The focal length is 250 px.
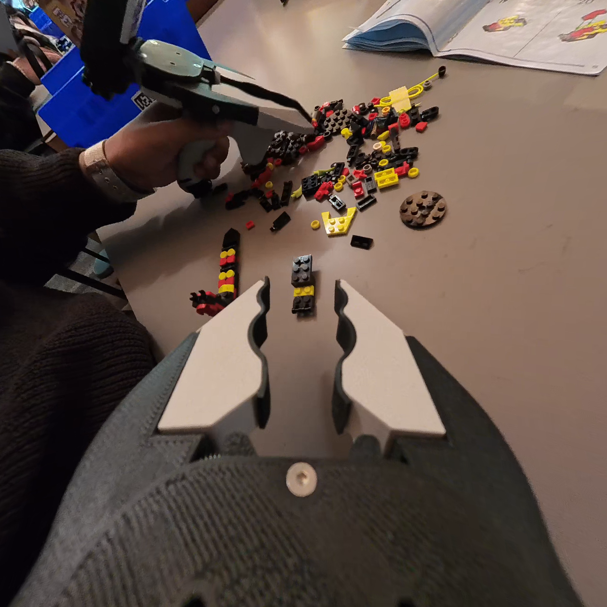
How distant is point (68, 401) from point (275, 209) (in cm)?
22.5

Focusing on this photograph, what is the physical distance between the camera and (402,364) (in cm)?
8.0

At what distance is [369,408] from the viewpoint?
0.07m

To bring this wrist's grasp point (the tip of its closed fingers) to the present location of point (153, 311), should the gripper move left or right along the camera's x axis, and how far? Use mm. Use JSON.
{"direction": "left", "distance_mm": 159}

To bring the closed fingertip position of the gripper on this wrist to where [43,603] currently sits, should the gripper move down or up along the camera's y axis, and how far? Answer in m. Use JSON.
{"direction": "down", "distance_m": 0.060}

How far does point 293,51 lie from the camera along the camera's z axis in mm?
367

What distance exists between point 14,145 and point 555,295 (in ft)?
4.16

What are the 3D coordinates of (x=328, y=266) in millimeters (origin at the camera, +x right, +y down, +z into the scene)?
(21, -30, 209)

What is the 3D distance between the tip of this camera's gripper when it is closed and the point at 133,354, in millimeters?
169

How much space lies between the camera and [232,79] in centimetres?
23.9

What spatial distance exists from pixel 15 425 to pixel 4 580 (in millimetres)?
73

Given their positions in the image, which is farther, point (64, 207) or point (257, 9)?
point (257, 9)

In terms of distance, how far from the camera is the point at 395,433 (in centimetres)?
6.2

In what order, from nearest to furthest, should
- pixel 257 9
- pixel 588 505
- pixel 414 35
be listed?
pixel 588 505 → pixel 414 35 → pixel 257 9

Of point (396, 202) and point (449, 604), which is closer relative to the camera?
point (449, 604)

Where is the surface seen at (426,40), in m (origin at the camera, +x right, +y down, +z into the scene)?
(0.121, -0.258, 0.250)

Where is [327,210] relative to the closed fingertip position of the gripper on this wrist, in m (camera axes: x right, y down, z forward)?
(0.022, -0.071, 0.079)

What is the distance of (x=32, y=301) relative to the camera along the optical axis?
24.5 centimetres

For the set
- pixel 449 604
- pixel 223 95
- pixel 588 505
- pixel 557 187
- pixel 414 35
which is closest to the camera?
pixel 449 604

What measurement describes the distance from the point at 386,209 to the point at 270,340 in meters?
0.14

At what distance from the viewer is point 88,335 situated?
0.20 meters

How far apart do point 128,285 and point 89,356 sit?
0.449 ft

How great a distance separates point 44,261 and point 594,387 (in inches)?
19.09

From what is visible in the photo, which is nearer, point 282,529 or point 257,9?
point 282,529

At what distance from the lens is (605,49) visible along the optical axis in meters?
0.19

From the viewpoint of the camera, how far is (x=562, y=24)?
0.21 m

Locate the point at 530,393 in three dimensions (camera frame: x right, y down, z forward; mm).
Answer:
(118, 47, 132)
